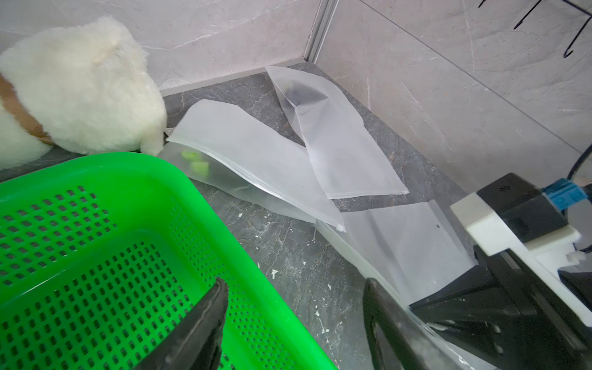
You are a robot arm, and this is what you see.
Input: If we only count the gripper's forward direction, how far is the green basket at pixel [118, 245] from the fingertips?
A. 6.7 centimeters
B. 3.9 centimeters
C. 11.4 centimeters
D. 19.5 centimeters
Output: C
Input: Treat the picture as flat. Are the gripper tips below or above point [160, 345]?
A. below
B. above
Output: B
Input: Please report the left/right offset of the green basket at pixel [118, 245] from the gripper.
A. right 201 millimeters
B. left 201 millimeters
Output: B
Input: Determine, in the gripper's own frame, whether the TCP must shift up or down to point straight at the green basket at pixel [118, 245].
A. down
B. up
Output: A
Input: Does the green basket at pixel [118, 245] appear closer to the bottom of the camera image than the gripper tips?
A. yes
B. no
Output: B
